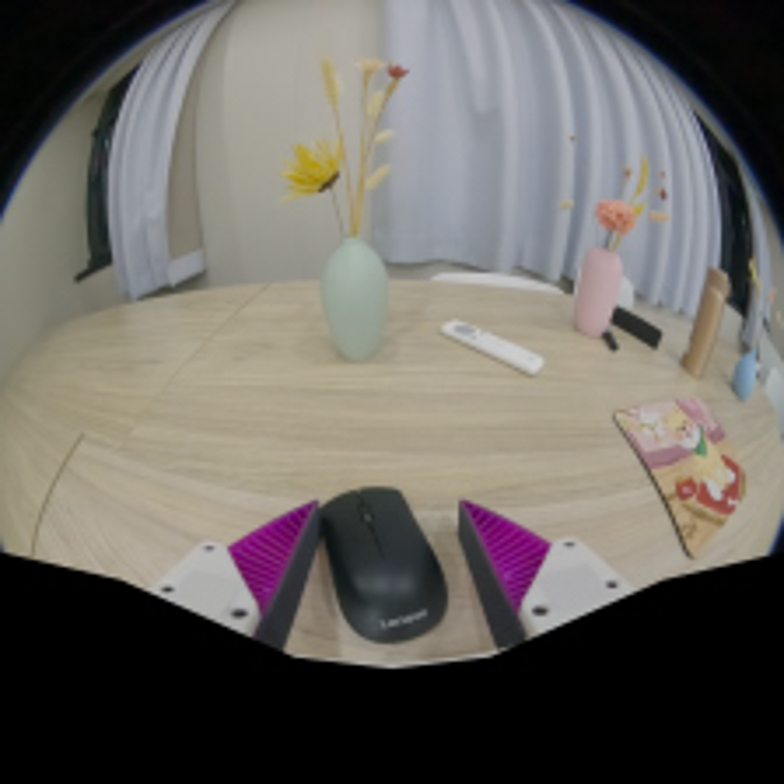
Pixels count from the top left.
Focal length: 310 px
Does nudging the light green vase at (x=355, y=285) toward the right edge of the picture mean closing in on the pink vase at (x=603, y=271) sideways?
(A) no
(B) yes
B
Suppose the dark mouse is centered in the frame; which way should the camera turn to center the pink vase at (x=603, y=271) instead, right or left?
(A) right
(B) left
A
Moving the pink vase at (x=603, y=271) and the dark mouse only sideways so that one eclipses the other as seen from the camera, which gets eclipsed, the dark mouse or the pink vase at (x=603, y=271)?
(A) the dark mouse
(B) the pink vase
B
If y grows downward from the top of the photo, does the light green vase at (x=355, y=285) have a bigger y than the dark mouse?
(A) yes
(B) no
B
